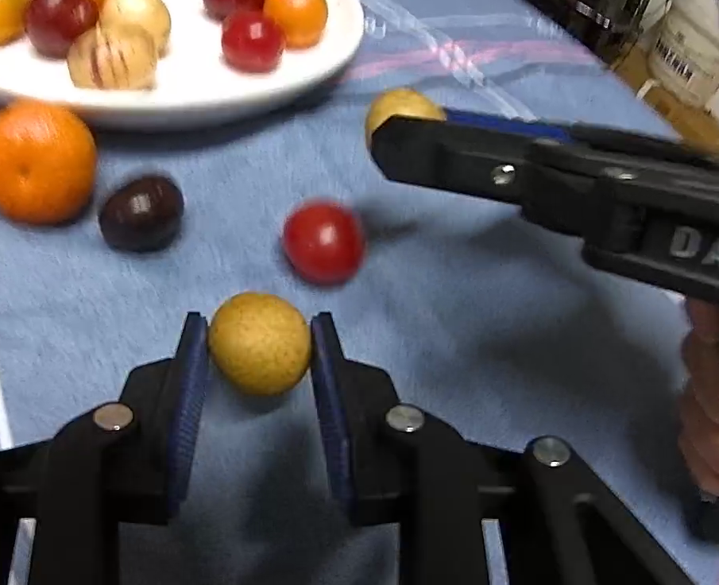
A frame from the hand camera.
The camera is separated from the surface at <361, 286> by 18 cm.
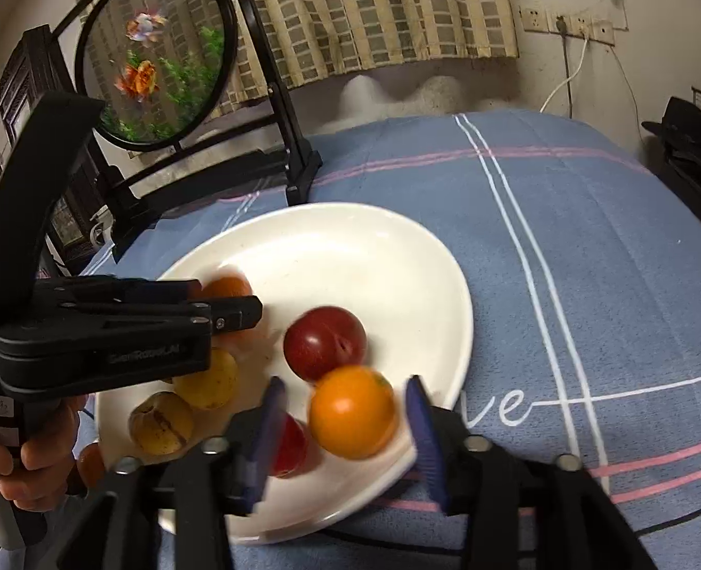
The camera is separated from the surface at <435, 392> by 12 cm.
